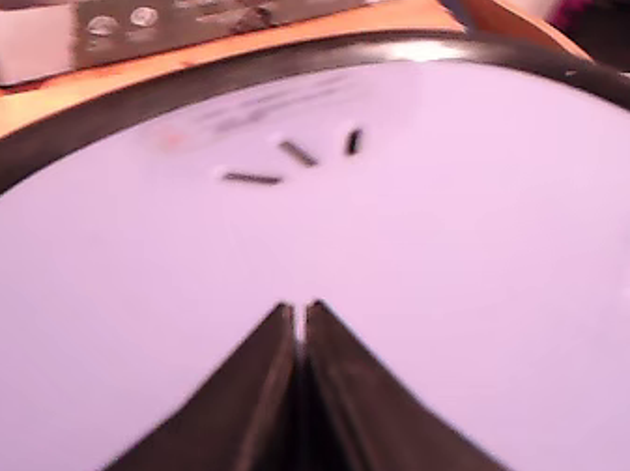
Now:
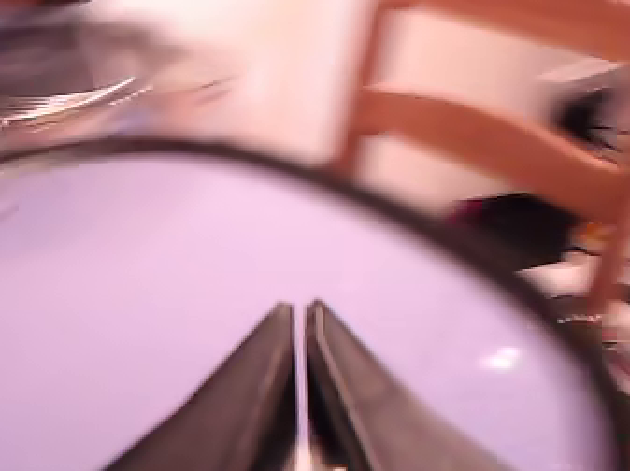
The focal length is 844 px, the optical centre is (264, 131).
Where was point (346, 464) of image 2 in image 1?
on the gripper
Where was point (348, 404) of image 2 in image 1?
on the gripper
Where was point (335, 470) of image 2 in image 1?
on the gripper
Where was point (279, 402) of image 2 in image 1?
on the gripper
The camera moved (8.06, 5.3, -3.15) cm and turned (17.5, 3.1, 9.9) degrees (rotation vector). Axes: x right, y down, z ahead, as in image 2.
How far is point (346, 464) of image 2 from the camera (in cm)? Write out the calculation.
Same point in image 1: it moves with the camera, so can't triangulate
Depth by eye ~ 9.0 cm
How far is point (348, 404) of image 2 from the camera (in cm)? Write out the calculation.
Same point in image 1: it moves with the camera, so can't triangulate
Depth by eye ~ 9.5 cm
